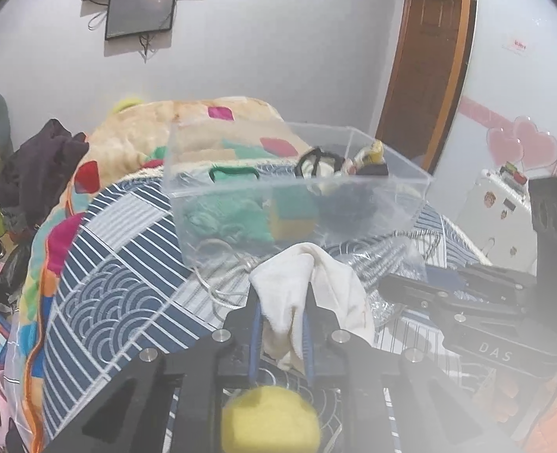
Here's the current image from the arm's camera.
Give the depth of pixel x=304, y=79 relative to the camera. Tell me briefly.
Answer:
1.55 m, roughly.
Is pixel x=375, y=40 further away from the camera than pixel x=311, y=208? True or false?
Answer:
true
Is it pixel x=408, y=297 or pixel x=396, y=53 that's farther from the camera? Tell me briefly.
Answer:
Looks like pixel x=396, y=53.
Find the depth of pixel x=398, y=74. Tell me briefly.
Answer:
Roughly 1.66 m.
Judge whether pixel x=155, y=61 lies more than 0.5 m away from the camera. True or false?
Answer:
true
